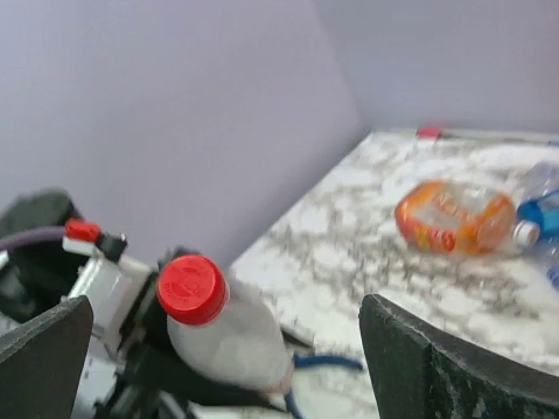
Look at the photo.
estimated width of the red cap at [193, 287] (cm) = 3.1
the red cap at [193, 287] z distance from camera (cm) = 21.1
